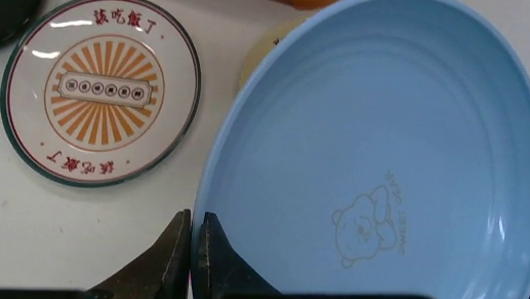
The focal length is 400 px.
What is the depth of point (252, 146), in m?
0.147
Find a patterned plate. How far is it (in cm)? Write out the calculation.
Pixel: (100, 85)
Edge pixels: (1, 90), (199, 90)
Size in pixels = 199 - 1 = 198 px
Physical size: about 19.8 cm
Distance = focal length * physical size / size in pixels = 400 * 19.8 / 198 = 40.0 cm
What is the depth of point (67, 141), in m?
0.401
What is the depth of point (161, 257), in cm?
9.9
